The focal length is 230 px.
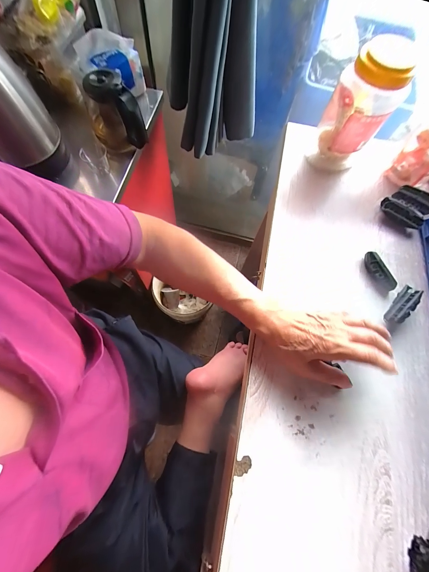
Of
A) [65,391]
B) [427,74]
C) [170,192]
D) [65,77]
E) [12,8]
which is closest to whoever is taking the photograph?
[65,391]

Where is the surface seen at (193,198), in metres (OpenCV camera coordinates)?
(-0.140, -0.524, 1.436)

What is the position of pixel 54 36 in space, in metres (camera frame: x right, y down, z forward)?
(-0.363, -0.557, 0.528)

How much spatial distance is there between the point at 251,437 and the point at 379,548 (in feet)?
0.615

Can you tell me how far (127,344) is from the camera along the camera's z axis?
45.2 centimetres

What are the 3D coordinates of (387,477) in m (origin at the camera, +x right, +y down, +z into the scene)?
(0.224, 0.252, 0.309)

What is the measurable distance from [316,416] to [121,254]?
346mm

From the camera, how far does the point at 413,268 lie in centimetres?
43.4

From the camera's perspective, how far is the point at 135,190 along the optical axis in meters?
0.717

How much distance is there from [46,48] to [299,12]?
0.616 meters

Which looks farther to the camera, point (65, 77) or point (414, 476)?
point (65, 77)

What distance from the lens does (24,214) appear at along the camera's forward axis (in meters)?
0.194

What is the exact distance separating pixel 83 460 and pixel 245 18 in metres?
0.665

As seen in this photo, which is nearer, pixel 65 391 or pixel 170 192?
pixel 65 391

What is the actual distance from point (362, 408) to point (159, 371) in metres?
0.361

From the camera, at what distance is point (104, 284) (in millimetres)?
1071

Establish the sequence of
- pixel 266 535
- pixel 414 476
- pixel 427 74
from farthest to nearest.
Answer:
pixel 427 74 > pixel 414 476 > pixel 266 535

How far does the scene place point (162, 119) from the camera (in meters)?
0.888

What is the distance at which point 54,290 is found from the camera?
0.246 m

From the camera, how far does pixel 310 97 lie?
0.954 metres

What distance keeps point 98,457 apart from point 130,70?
0.890m

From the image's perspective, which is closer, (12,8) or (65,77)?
(12,8)

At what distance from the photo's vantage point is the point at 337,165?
0.490 meters
